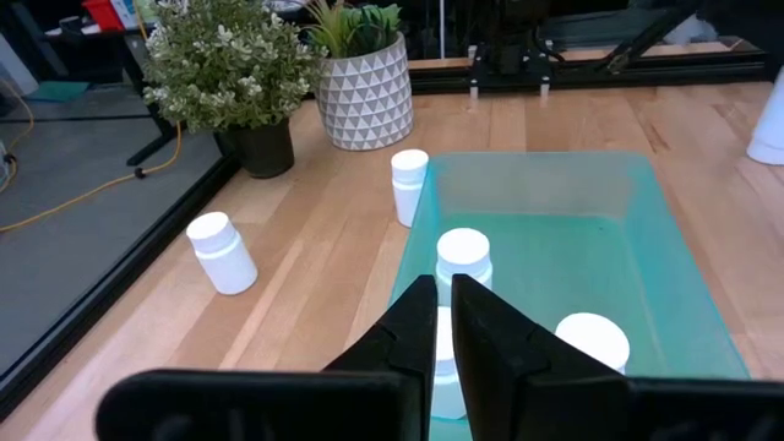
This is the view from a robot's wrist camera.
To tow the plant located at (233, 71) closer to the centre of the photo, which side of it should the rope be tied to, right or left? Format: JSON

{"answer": "right"}

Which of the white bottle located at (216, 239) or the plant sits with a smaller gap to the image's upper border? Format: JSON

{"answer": "the plant"}

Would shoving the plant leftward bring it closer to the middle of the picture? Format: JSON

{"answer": "no"}

